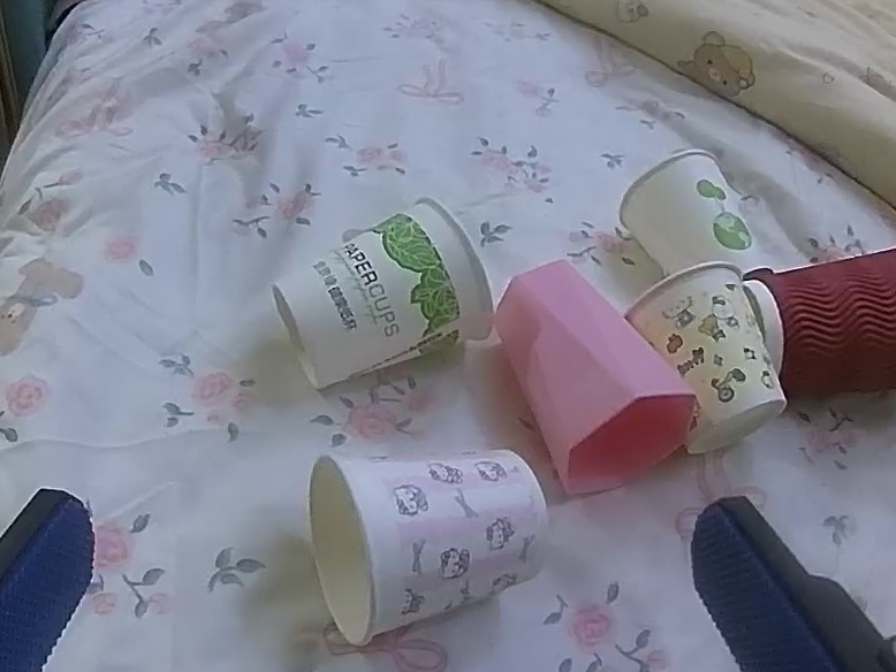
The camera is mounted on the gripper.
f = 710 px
### Someone directly behind the camera, looking where it looks, wants to face the cartoon-print cup located at (713, 353). Should they turn right or left?
right

### After a 180-degree roll of the camera about its lens axis, is the green-leaf paper cup located at (381, 295) pictured to the right or left of the cartoon-print cup located at (713, 353)?
right

### Rejecting the object shown lower in the frame, which of the pink-and-white kitty cup located at (427, 542) or the green-leaf paper cup located at (381, 295) would be chosen?
the green-leaf paper cup

### If this photo were mirrored horizontally, which would appear on the left, the pink-and-white kitty cup located at (427, 542) or the pink plastic cup located at (587, 382)?
the pink plastic cup

### Would shifting the pink plastic cup located at (587, 382) to the left, in the camera's view, reduce its clearance from the green-leaf paper cup located at (381, 295)?
yes

### If a scanner swept across the photo starting from its right edge, which would it reach first, the pink-and-white kitty cup located at (427, 542) or the white paper cup located at (684, 213)?
the white paper cup

